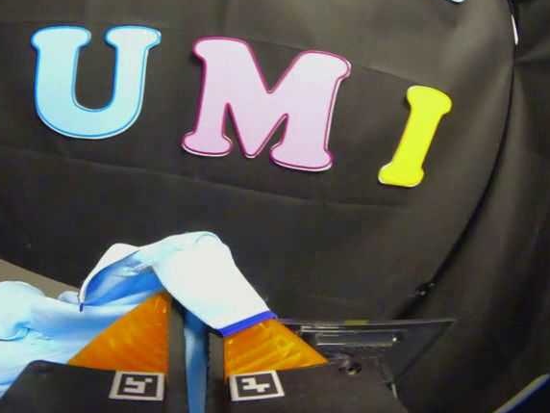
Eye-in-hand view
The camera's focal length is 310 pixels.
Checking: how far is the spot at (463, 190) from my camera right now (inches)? 33.5
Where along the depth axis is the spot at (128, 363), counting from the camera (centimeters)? 8.3
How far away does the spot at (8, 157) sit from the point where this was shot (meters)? 0.569
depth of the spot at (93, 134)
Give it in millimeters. 602
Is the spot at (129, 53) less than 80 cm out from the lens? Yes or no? Yes.
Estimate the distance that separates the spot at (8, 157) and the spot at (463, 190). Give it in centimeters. 132.5
